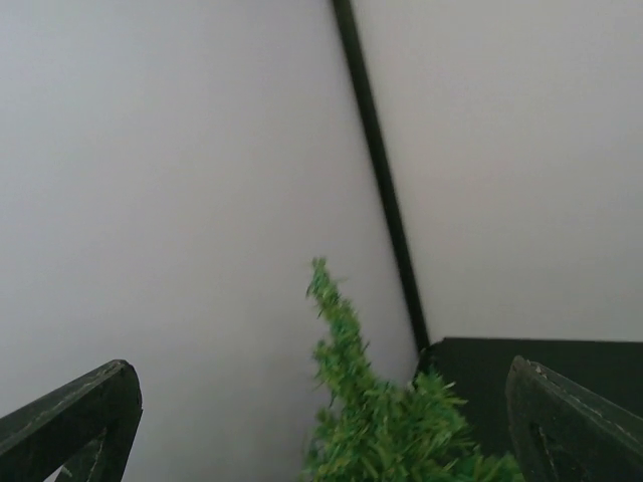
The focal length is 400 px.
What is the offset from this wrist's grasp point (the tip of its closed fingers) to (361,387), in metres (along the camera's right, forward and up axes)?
(0.025, 0.167, -0.063)

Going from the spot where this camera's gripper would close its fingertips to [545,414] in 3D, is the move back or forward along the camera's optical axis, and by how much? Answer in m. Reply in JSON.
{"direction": "back", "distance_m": 0.018}

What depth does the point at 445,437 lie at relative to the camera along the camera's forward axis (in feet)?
0.989

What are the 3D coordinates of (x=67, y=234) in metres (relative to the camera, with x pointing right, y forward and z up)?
(-0.180, 0.275, 0.006)

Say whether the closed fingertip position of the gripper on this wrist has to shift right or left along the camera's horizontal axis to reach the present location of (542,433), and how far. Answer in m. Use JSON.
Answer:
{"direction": "right", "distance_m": 0.045}

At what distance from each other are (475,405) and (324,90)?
0.617 metres

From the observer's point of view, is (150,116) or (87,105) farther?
(150,116)

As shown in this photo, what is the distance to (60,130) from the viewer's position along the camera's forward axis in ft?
0.906

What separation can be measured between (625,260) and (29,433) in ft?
2.798

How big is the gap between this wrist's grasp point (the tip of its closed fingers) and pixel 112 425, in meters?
0.047

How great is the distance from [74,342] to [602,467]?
0.305 meters

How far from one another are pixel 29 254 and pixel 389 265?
2.167 feet

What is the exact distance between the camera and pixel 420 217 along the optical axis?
81.9 cm

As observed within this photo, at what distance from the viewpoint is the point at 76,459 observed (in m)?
0.079

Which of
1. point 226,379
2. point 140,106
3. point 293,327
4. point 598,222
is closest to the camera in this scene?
point 140,106

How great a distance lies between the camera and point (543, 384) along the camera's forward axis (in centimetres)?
7.9

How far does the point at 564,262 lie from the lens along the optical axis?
733 mm

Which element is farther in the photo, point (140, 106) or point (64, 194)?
point (140, 106)

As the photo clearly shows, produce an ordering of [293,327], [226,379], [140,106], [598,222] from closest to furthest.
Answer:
[140,106] → [226,379] → [293,327] → [598,222]

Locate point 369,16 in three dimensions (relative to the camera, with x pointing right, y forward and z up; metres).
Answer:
(0.082, 0.691, 0.401)

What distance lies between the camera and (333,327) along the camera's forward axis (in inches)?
10.48

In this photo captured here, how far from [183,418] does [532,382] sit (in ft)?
1.108

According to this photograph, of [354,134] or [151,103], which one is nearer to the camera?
[151,103]

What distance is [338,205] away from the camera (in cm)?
64.1

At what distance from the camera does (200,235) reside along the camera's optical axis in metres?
0.382

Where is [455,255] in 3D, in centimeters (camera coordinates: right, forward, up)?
(27.7, 82.2, -2.5)

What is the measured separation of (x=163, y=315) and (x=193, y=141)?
6.63 inches
